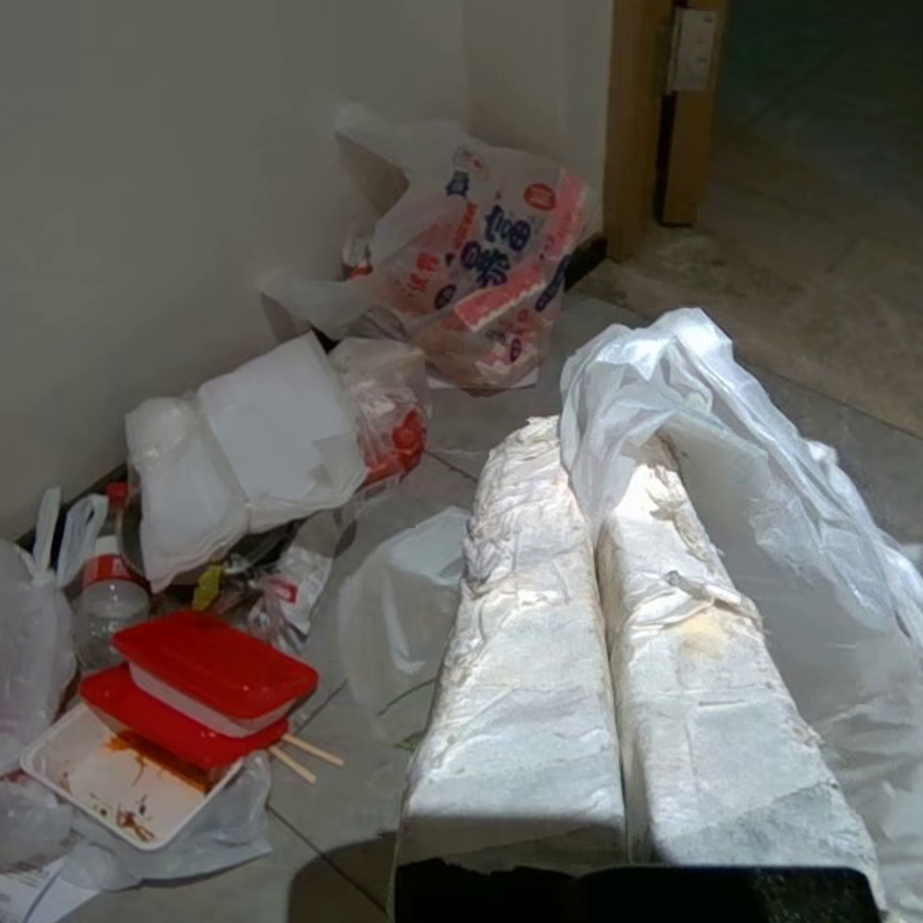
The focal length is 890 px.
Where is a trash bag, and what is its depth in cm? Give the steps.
Location: (476, 235)
Opposite edges: (400, 335), (476, 141)
Apparent span = √((476 − 400)² + (335 − 141)²) = 208 px
Real span ≈ 24.2 cm
Depth = focal length × real span ÷ apparent span = 890 × 24.2 ÷ 208 = 103.5 cm
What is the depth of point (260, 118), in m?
0.920
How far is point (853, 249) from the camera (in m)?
1.297
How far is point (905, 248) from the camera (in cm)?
129.4
